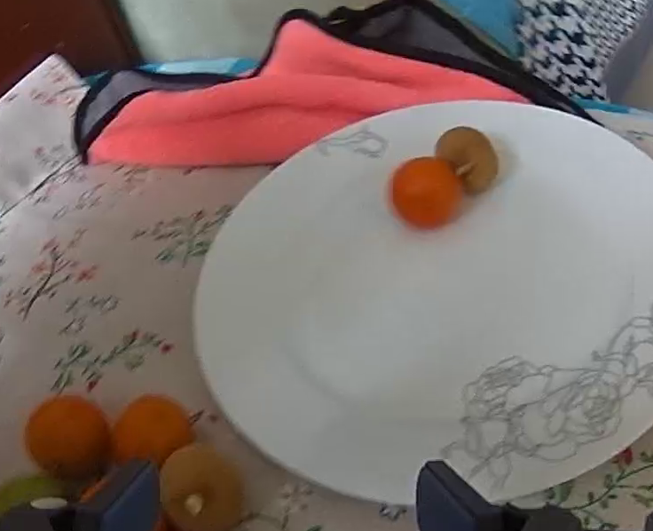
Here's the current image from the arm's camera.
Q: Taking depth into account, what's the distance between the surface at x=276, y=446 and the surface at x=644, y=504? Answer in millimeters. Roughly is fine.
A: Looks like 123 millimeters.
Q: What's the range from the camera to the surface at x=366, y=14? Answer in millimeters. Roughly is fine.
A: 336 millimeters.
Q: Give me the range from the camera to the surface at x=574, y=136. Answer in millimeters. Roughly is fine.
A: The depth is 284 millimeters.
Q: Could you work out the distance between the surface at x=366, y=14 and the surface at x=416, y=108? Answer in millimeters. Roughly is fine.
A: approx 62 millimeters
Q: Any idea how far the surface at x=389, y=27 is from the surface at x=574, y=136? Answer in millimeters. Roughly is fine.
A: About 124 millimeters, straight-line.
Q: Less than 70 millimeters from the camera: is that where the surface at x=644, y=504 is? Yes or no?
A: no
